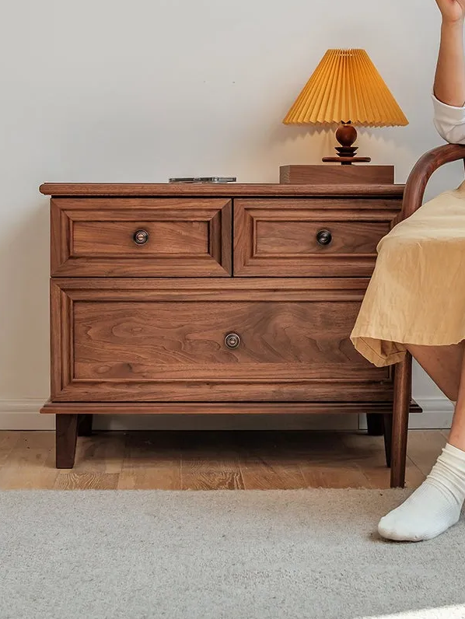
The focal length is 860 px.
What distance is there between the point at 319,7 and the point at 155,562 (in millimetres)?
1554

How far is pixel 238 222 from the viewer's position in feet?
6.21

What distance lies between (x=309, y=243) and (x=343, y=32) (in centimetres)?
71

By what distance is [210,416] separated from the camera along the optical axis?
234 centimetres

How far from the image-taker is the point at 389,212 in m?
1.91

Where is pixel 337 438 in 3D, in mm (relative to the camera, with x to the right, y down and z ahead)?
(273, 338, 2256)

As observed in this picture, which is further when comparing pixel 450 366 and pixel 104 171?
pixel 104 171

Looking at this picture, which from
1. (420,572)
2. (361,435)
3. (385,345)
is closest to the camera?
(420,572)

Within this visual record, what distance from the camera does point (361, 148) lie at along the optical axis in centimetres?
233

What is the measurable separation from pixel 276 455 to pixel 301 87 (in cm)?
97

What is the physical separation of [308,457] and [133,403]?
1.48ft

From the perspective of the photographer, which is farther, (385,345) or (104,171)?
(104,171)

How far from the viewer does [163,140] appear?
2.29 metres

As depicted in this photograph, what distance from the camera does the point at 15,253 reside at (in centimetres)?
230

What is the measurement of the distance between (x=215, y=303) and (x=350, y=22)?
35.7 inches

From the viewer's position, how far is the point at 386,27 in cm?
229

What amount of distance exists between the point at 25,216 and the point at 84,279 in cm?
49

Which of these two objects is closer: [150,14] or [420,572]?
[420,572]

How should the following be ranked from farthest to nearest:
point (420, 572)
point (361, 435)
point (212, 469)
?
point (361, 435)
point (212, 469)
point (420, 572)

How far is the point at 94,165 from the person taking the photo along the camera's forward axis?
7.51 ft

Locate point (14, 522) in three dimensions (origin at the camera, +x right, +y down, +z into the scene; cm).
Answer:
(-39, 38, 152)

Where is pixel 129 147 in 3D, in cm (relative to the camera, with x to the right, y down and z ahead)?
(-27, -43, 229)

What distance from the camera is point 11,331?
233cm
